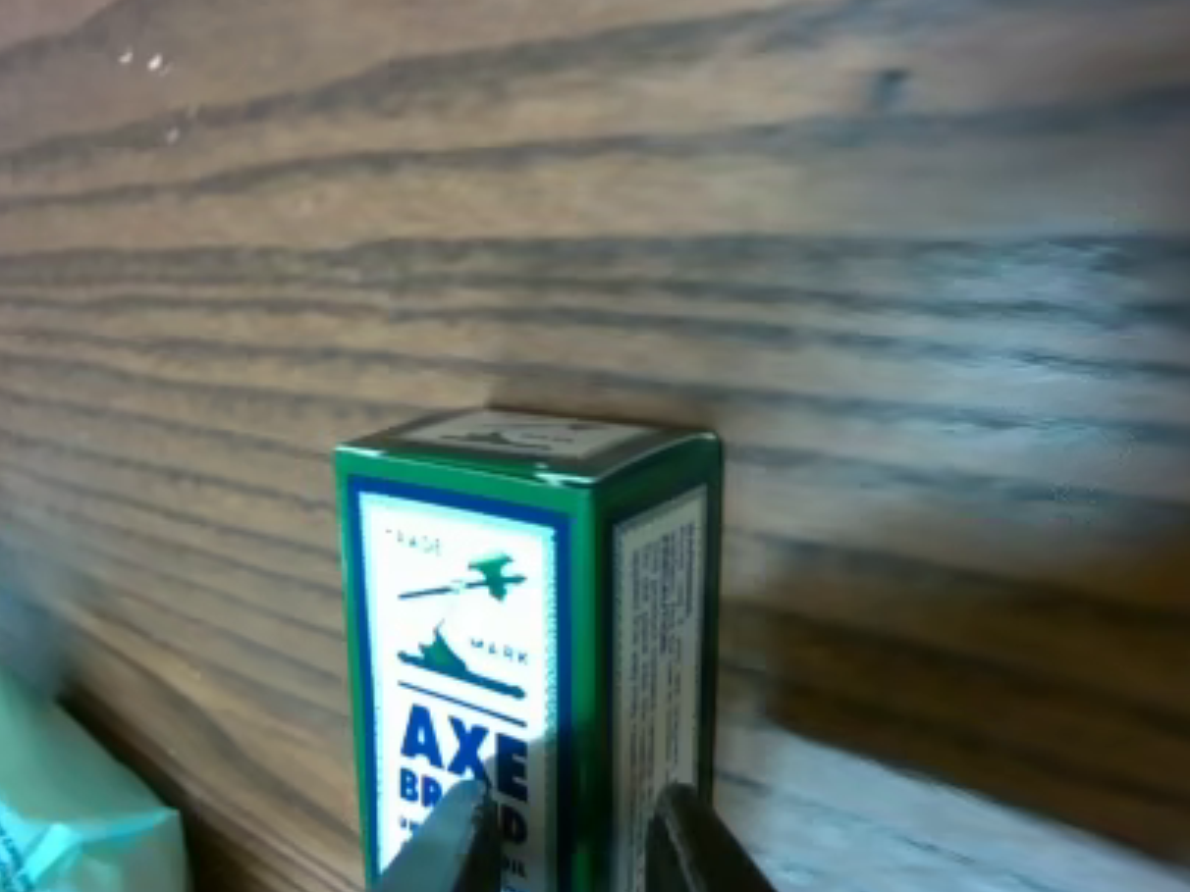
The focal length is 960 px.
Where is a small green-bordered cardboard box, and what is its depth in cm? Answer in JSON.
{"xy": [528, 519], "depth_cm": 8.5}
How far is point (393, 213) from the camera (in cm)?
11.9
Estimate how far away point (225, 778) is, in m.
0.167
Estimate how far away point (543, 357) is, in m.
0.112
